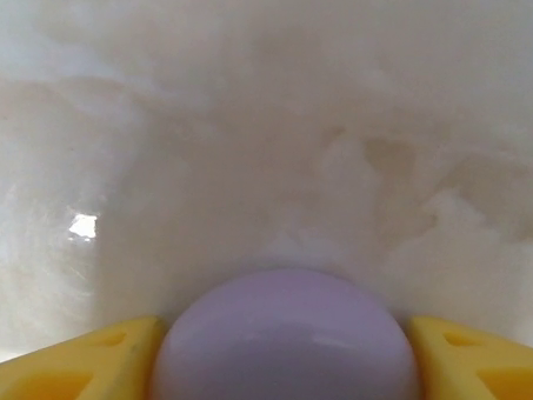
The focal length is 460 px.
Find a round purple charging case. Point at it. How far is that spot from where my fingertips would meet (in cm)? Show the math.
Where the fingertips would meet: pixel (285, 339), depth ≈ 9.3 cm
Round purple charging case: pixel (284, 354), depth ≈ 7.2 cm
Ahead = object depth − fingertip depth = 7.2 − 9.3 = -2.1 cm
Right of the fingertips ≈ 0.0 cm
Down from the fingertips ≈ -0.6 cm
Straight-line distance = √(ahead² + right² + down²) = √((-2.1)² + 0.0² + (-0.6)²) = 2.2 cm
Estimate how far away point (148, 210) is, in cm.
8.6
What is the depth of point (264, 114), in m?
0.081
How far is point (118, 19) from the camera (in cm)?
7.6
